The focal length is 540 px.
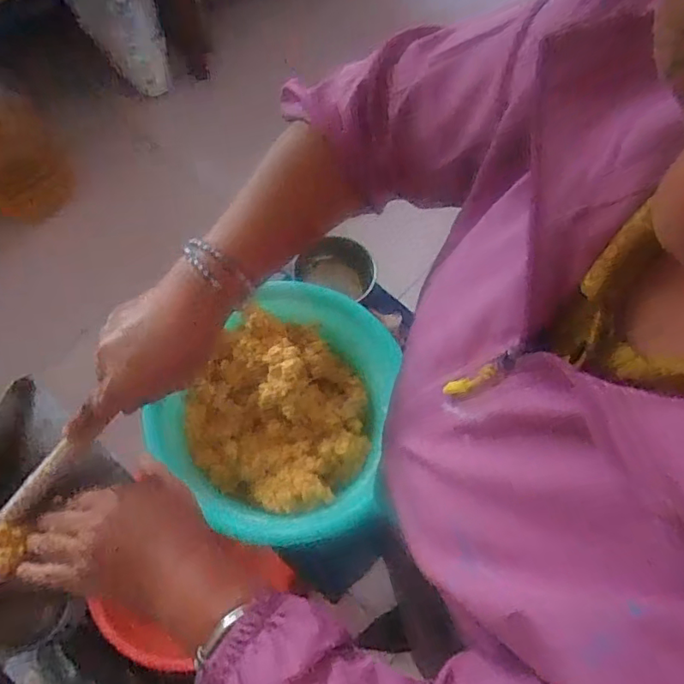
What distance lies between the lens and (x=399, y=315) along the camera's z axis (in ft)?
3.64

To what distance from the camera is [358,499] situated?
878 millimetres

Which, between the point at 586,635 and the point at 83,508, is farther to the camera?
the point at 83,508

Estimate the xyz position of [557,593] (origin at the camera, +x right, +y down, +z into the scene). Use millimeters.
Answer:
(86, 100, 216)

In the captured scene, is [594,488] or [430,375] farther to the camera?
[430,375]

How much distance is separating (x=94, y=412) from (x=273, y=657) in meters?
0.21

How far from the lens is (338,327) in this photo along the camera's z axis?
995mm

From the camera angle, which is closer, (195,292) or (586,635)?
(586,635)

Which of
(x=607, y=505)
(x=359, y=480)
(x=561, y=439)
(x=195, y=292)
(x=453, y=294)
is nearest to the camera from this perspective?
(x=607, y=505)

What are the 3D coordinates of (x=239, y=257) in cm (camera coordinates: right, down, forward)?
(-7.6, -6.2, 40.0)

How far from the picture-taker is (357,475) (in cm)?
94.0

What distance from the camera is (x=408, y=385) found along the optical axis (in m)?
0.37

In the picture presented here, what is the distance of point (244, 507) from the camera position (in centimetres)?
88.7

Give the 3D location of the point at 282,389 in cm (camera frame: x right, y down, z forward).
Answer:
(-10.1, 8.1, 92.1)

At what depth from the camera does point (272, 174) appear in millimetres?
408

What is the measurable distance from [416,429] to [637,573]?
0.17 m

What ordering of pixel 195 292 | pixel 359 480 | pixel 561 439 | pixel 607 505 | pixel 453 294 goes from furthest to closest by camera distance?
pixel 359 480 → pixel 195 292 → pixel 453 294 → pixel 561 439 → pixel 607 505

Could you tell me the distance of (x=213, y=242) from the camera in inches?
15.96

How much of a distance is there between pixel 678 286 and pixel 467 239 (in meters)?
0.15

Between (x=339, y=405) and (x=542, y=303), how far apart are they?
0.76 m

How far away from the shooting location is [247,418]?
96.8 centimetres

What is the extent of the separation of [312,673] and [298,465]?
2.057ft

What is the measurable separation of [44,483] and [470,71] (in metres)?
0.44
